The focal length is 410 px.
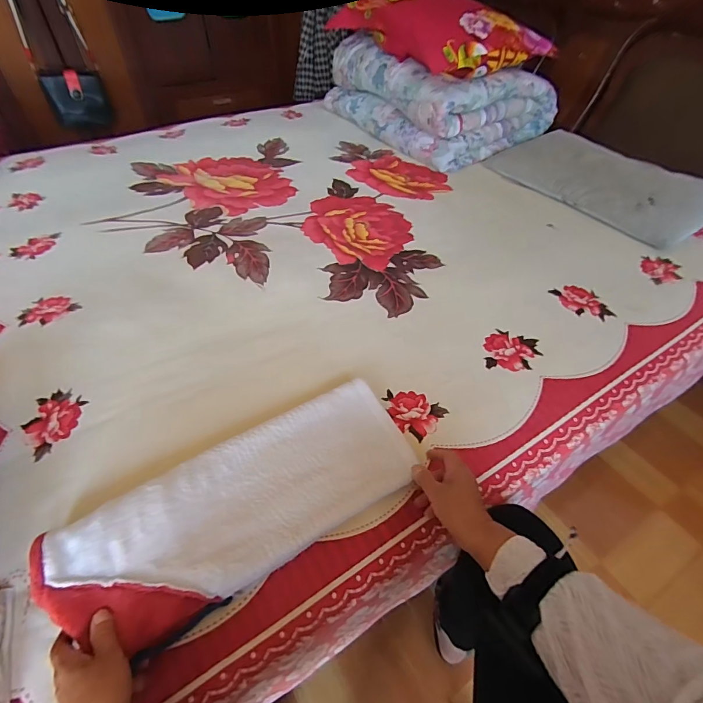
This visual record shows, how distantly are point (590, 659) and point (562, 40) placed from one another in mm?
1548

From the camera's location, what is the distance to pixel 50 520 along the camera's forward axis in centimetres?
51.8

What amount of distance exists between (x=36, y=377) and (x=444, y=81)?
121.1 centimetres

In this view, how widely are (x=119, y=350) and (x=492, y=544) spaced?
25.95 inches

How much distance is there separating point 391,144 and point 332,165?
0.227 m

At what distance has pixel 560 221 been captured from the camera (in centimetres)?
101.8

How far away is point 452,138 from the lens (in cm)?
120.1

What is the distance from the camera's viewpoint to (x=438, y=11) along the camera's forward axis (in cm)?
110.1

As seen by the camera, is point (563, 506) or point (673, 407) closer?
point (563, 506)

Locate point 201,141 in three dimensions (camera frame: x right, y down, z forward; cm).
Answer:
(-50.7, -70.9, 137.3)

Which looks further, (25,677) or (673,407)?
(673,407)

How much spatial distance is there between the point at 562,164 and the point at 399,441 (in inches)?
37.29

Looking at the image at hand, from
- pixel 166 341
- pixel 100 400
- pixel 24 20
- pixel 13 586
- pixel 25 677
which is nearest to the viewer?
pixel 25 677

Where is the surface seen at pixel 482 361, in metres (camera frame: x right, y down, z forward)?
(0.235, 0.017, 0.730)

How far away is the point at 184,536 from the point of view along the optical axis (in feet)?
1.557

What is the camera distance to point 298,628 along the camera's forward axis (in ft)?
1.539

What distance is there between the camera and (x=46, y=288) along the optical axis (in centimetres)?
84.1

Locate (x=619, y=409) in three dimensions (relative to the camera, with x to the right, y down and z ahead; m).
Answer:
(0.447, 0.097, 0.680)

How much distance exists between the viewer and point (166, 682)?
0.425 meters

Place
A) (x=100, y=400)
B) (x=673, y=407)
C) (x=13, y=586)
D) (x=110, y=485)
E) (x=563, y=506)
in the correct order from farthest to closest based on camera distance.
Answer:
(x=673, y=407) > (x=563, y=506) > (x=100, y=400) > (x=110, y=485) > (x=13, y=586)

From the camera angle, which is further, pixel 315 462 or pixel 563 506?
pixel 563 506

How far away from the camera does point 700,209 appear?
0.953 metres

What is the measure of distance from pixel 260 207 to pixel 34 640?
95.5cm
